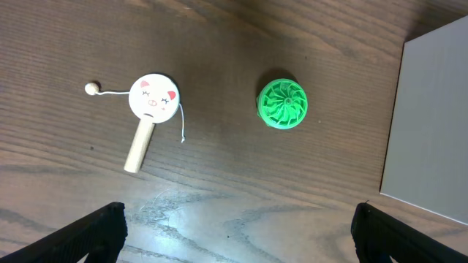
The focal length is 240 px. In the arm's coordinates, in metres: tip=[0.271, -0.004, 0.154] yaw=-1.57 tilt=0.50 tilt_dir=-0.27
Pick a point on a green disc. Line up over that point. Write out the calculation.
Green disc: pixel (281, 99)
Going straight down, the gripper lands at: (213, 166)
Error right in the image ≈ 0.067 m
Error up in the image ≈ 0.070 m
Image right, in the arm's axes = (cos(yaw), sin(yaw)) = (cos(-1.57), sin(-1.57)) = (0.001, -1.000)
Image up, in the arm's axes = (-sin(yaw), cos(yaw)) = (1.000, 0.001)
Move = error right * image right + error up * image up = 0.067 * (0.001, -1.000) + 0.070 * (1.000, 0.001) = (0.070, -0.067) m
New position = tip + move = (0.271, -0.004) + (0.070, -0.067) = (0.341, -0.071) m
Length of the move = sqrt(0.070^2 + (-0.067)^2) = 0.097 m
Lined up already (within 0.02 m)? 0.097 >= 0.02, so no
